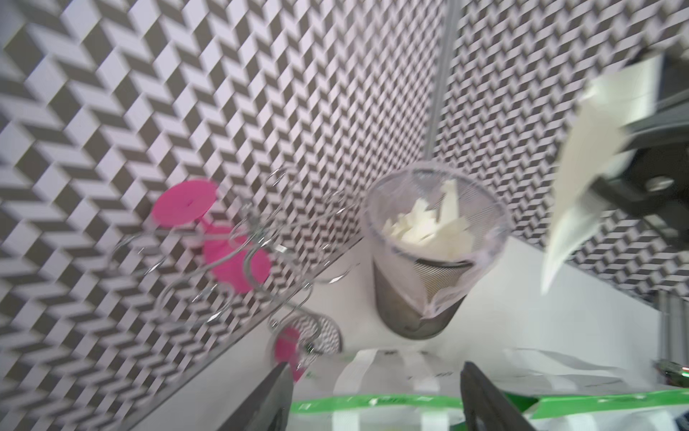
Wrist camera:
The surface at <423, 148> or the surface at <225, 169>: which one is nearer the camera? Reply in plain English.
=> The surface at <225, 169>, it seems.
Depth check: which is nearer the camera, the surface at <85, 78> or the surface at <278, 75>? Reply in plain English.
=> Should be the surface at <85, 78>.
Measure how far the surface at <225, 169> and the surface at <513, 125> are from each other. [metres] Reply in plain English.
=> About 0.702 metres apart.
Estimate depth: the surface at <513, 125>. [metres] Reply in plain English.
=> Roughly 0.652 metres.
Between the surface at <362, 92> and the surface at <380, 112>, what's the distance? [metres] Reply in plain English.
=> Looks like 0.081 metres.
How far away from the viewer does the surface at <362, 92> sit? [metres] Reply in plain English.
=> Estimated at 0.516 metres.
